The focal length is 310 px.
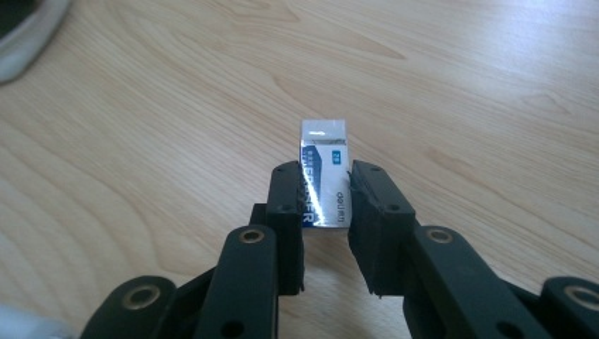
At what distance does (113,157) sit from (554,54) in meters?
0.241

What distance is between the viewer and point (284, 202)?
7.7 cm

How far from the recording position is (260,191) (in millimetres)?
140

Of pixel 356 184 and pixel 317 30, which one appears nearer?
pixel 356 184

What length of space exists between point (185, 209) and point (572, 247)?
0.160 meters

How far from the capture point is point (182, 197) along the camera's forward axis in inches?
5.54

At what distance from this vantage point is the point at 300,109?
0.161 metres

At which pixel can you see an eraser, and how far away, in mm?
(322, 178), 96 mm

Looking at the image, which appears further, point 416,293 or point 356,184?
point 356,184

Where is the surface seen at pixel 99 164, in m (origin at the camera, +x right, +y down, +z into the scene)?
(-0.100, -0.002, 0.153)

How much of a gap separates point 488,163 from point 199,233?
13.3 cm

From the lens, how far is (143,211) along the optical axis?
0.139m

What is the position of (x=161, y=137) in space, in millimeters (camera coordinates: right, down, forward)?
(-71, -16, 158)

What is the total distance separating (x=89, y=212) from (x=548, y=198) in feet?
0.667

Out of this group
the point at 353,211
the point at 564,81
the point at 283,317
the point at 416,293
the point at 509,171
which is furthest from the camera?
the point at 564,81

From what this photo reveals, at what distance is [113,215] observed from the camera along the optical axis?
5.46 inches

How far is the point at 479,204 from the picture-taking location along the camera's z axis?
0.131 metres

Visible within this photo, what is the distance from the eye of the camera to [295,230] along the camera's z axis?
2.90 inches
